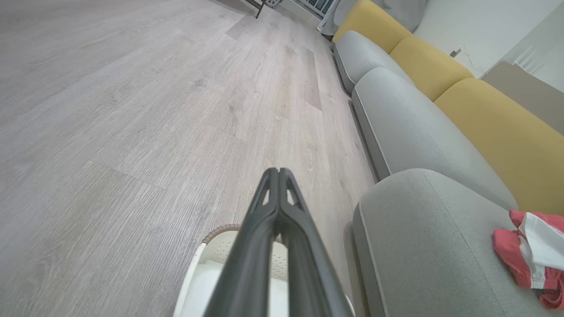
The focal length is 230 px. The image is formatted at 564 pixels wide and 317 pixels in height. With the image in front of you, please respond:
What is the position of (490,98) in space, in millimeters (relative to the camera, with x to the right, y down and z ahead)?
(1299, -371, 1366)

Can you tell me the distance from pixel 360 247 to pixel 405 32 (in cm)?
277.4

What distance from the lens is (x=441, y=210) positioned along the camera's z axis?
535 mm

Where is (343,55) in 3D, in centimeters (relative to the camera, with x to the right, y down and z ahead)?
(59.9, -101.1, 220.8)

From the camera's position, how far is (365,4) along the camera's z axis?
2481mm

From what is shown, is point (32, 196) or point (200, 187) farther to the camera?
point (200, 187)

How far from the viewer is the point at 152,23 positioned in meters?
1.071

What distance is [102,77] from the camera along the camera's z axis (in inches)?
27.95

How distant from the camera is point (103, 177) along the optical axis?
52.6 cm

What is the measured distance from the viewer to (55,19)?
769 millimetres

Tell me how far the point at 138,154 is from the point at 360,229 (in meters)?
0.665

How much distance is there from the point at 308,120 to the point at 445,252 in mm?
869

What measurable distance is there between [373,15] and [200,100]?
8.093ft

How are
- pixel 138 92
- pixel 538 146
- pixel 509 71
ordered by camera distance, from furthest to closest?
pixel 509 71 > pixel 538 146 > pixel 138 92

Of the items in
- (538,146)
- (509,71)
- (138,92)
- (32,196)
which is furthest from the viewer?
(509,71)

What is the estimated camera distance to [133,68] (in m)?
0.808

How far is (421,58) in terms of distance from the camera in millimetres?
2071

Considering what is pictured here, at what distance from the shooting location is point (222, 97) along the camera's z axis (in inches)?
37.94

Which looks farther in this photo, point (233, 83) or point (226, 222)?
point (233, 83)

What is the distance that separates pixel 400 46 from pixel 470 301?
2.783m

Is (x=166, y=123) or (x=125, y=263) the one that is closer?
(x=125, y=263)

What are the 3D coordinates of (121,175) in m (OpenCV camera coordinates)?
(-0.381, 0.040, 0.549)

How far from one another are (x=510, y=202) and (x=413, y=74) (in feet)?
4.917
